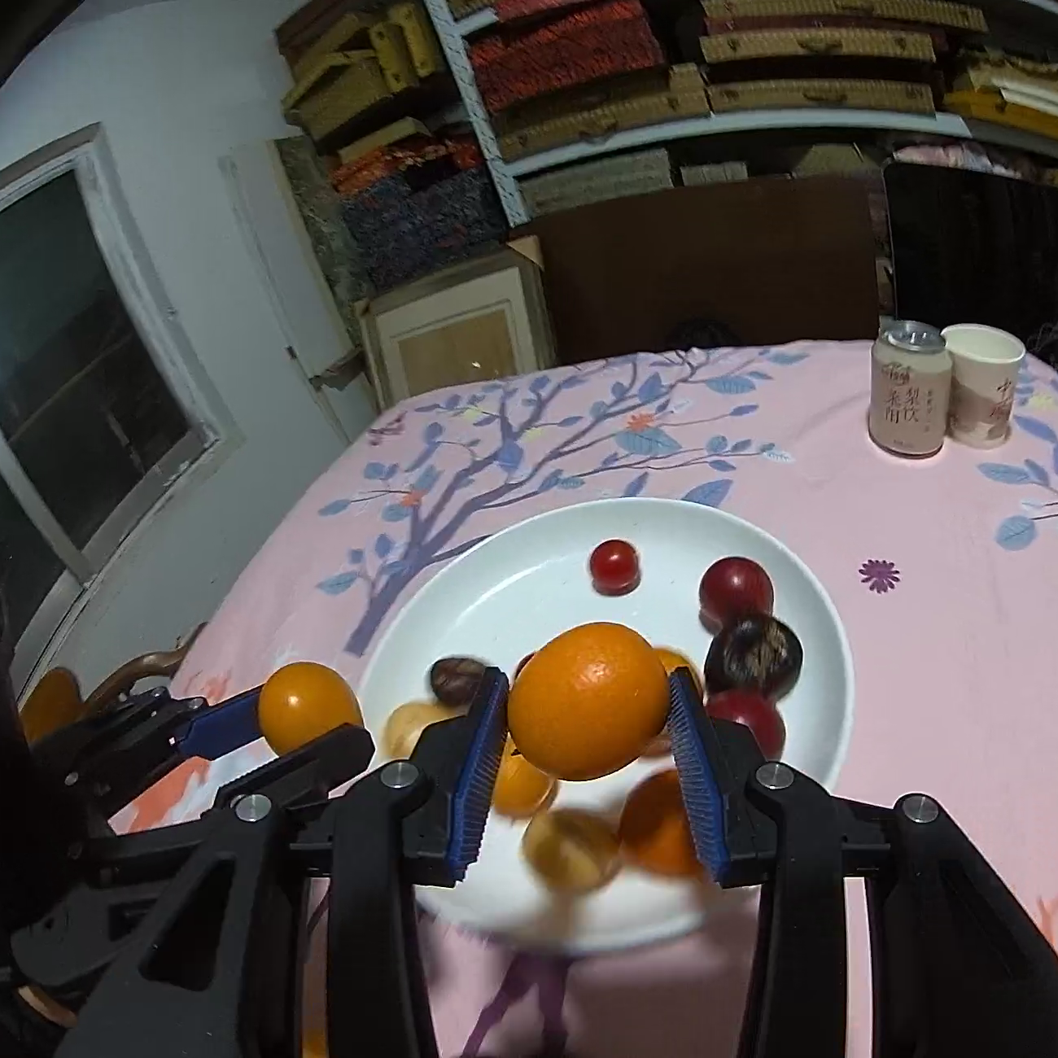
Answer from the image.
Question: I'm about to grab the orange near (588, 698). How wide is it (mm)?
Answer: 41 mm

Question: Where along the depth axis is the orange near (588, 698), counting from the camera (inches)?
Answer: 4.2 in

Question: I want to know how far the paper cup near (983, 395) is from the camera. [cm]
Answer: 27.3 cm

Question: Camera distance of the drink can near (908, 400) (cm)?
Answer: 29.2 cm

